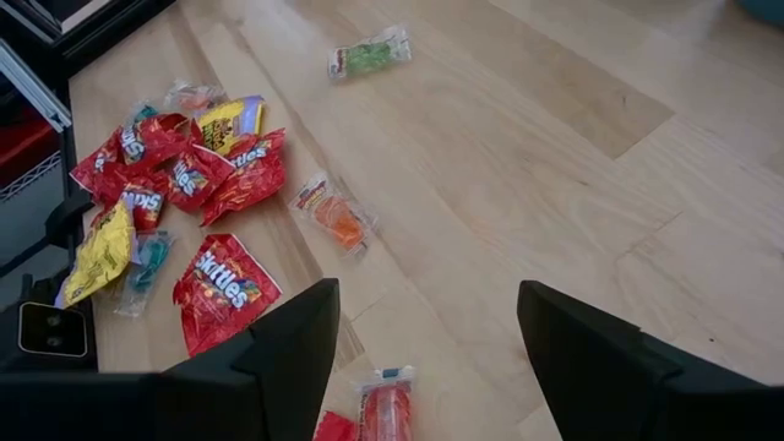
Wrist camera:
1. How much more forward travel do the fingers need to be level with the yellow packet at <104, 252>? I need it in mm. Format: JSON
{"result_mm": 187}
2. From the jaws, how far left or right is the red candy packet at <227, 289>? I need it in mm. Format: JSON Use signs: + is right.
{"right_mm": -125}
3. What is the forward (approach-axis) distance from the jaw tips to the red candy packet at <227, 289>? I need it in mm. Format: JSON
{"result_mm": 144}
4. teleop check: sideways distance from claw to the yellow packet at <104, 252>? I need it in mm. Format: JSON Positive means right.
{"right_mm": -239}
